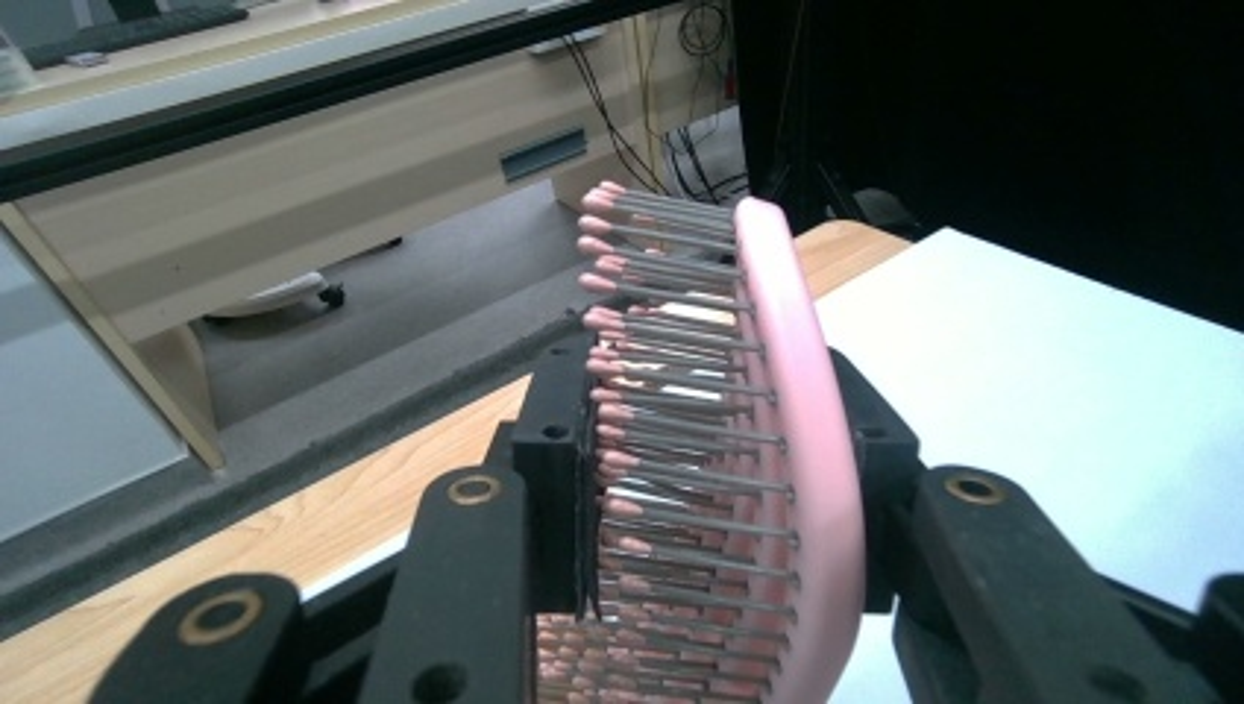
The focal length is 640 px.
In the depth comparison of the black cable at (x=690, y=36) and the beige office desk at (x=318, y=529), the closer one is the beige office desk.
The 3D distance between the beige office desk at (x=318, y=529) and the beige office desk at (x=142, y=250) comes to 40.5 inches.
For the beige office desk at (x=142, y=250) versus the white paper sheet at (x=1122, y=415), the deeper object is the beige office desk.
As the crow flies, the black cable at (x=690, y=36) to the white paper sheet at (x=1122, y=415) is 55.7 inches.
